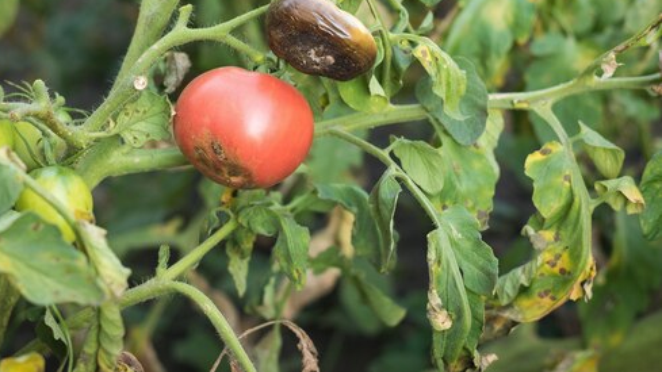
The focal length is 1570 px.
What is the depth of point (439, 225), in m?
0.799
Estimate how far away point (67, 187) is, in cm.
77.2
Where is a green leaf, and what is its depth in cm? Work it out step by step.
Position in the image: (551, 240)
Edges: (536, 319), (567, 150)
Size in pixels = sqrt((567 - 536)^2 + (319 - 150)^2) = 172 px
Physical size ≈ 9.2 cm
Distance from the camera = focal length * physical size / size in pixels = 1570 * 9.2 / 172 = 84.0 cm
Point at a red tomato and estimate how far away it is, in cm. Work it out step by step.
Position in the image: (243, 127)
Edges: (176, 111), (310, 144)
Size in pixels = sqrt((310 - 176)^2 + (144 - 111)^2) = 138 px
Physical size ≈ 6.9 cm
Distance from the camera = focal length * physical size / size in pixels = 1570 * 6.9 / 138 = 78.5 cm
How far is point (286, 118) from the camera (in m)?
0.782
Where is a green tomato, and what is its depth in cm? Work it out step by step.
Position in the image: (61, 192)
Edges: (25, 188), (92, 214)
Size in pixels = sqrt((92 - 25)^2 + (214 - 188)^2) = 72 px
Physical size ≈ 3.6 cm
Distance from the camera = focal length * physical size / size in pixels = 1570 * 3.6 / 72 = 78.5 cm
